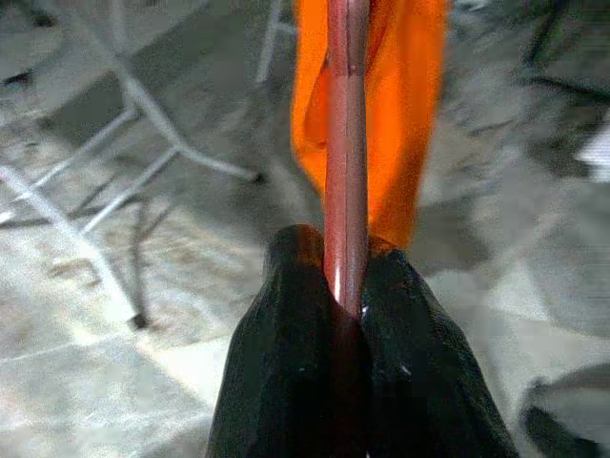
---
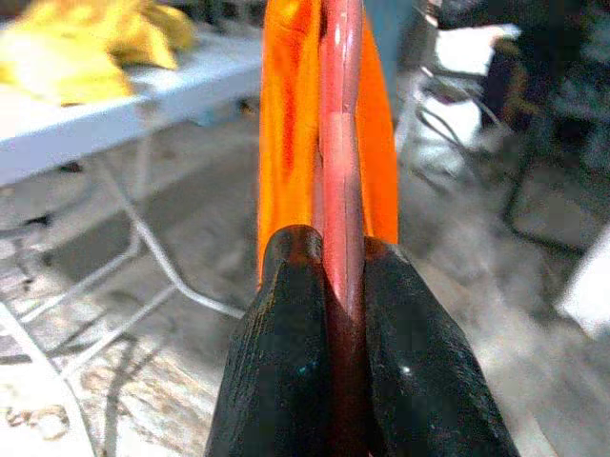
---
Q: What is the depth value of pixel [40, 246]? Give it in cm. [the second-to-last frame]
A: 97.2 cm
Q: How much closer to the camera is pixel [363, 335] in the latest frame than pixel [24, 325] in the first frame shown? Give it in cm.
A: 79.9 cm
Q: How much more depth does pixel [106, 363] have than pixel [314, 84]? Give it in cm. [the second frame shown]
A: 82.5 cm
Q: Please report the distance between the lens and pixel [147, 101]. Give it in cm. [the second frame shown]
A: 45.6 cm
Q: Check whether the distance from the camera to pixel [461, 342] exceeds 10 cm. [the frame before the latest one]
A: no
